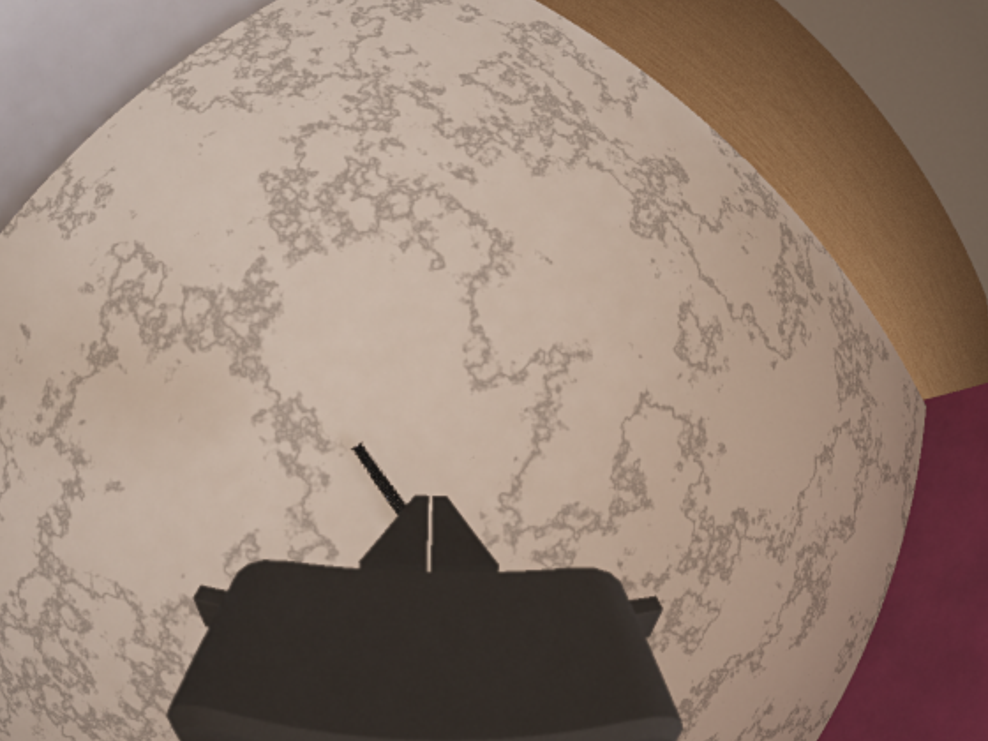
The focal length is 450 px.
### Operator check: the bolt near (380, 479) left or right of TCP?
left

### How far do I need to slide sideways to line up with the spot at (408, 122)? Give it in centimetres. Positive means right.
-1.8

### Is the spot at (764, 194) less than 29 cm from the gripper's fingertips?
No.

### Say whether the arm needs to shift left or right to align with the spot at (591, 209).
right

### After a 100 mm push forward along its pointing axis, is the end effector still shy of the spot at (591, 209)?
Yes.

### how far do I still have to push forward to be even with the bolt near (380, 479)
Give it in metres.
0.073

